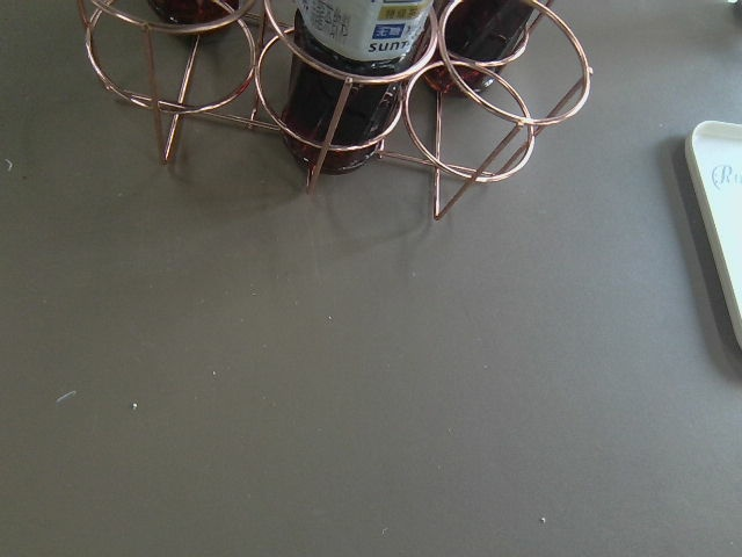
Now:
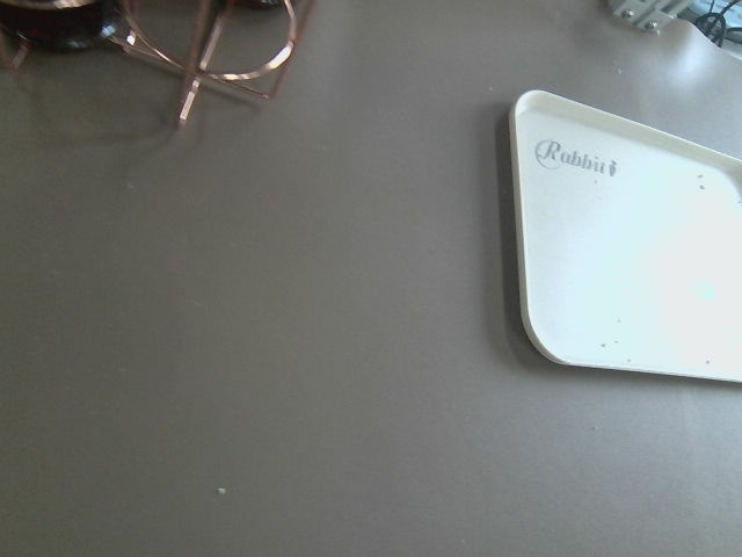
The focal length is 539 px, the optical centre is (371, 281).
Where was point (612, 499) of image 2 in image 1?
out of view
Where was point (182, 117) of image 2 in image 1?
[437, 209]
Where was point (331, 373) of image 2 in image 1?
[594, 409]
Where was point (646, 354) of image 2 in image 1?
out of view
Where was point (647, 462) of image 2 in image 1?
out of view
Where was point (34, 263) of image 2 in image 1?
[364, 351]
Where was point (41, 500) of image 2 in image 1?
[416, 542]
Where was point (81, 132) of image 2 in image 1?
[368, 235]
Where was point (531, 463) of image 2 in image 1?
out of view
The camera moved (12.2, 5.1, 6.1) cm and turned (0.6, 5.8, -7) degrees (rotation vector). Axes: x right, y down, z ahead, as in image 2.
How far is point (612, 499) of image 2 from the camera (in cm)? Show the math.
Same point in image 1: out of view, so can't triangulate
Estimated depth ~ 35.9 cm
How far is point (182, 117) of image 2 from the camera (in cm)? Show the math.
Same point in image 1: (437, 209)
Lens distortion: small
Corrected for the turn = (437, 209) rotated by (-0.6, -5.8, 7) degrees = (390, 220)
Shift in x = 390 - 182 = 208 px
Pixels from centre = 390 - 371 = 19 px
Depth = (focal length * move right - pixels from centre * move ahead) / shift = (539 * 12.2 - 19 * 6.1) / 208 = (6575.8 - 115.9) / 208 = 6459.9 / 208 = 31.1 cm
